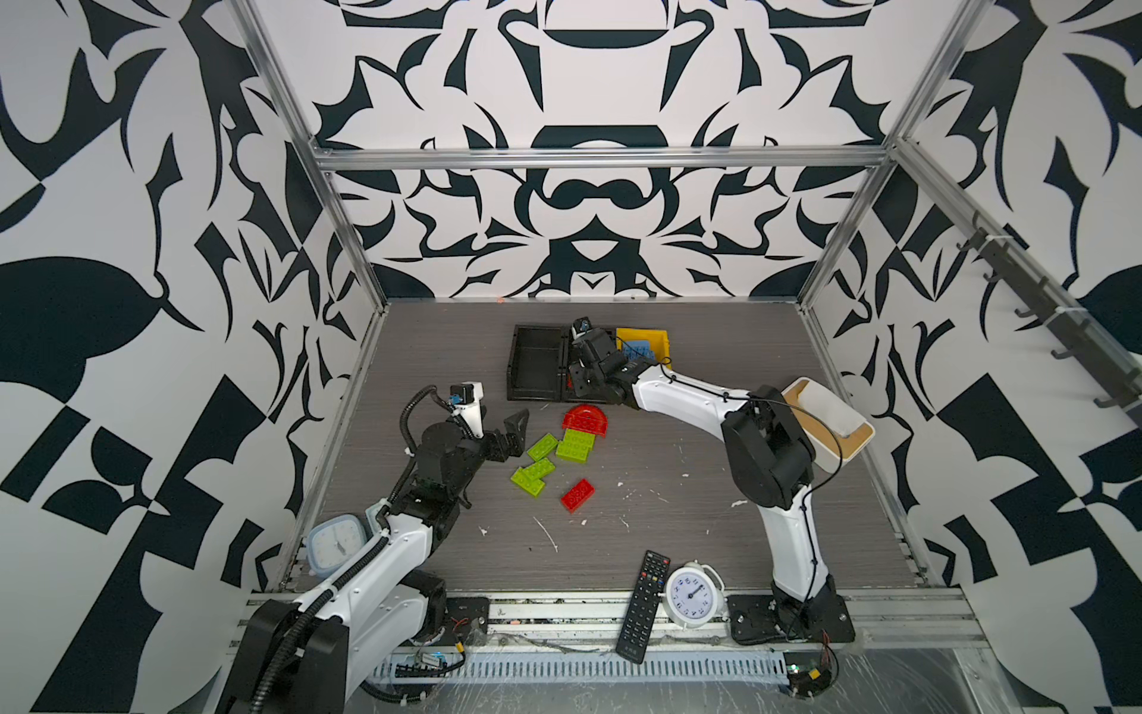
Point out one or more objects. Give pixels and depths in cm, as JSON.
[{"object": "green small lego brick", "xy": [545, 445], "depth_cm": 96.1}, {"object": "green L-shaped lego", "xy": [531, 478], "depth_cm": 89.2}, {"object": "blue square clock", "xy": [331, 541], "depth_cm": 80.9}, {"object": "white alarm clock", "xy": [693, 596], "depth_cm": 75.9}, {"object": "black remote control", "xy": [652, 575], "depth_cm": 79.2}, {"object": "white cable duct", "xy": [467, 667], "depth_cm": 71.6}]
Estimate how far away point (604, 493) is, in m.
0.901
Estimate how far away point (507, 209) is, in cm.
107.5
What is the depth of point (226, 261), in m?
0.732
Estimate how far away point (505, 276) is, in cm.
122.8
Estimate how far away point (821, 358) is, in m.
1.178
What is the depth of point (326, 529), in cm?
81.7
